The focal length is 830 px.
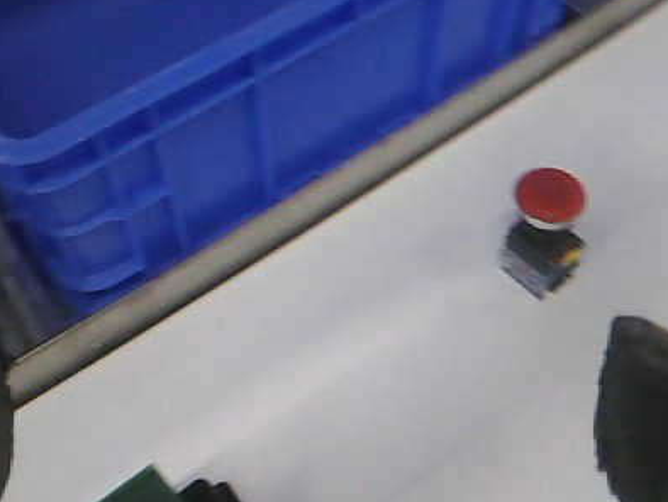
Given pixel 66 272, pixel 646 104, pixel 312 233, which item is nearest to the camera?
pixel 66 272

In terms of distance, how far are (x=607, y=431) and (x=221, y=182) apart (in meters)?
0.391

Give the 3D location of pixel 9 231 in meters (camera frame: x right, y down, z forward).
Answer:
(-0.201, -0.012, 0.509)

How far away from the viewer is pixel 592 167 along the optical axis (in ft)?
1.871

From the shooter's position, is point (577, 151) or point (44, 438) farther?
point (577, 151)

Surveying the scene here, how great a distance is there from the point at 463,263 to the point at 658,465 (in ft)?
1.427

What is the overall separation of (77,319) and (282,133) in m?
0.162

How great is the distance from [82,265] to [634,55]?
43.6cm

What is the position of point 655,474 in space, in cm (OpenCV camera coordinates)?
(3.5, 2.4, 9.7)

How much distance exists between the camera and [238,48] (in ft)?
1.299

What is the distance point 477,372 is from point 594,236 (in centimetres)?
12.5

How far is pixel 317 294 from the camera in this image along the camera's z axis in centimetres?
52.2

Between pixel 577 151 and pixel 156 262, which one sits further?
pixel 577 151

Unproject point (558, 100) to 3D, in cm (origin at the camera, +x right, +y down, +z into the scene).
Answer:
(16.4, -11.0, 61.1)

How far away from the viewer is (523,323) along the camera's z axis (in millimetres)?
500

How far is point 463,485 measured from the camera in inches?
17.49

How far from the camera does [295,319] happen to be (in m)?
0.512

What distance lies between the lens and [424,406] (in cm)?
47.2

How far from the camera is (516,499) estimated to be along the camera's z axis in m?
0.438

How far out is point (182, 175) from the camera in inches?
17.76

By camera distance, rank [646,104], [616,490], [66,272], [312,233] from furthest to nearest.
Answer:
[646,104] > [312,233] > [66,272] > [616,490]

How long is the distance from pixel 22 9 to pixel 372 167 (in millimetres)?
298

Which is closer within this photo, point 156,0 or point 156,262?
point 156,262
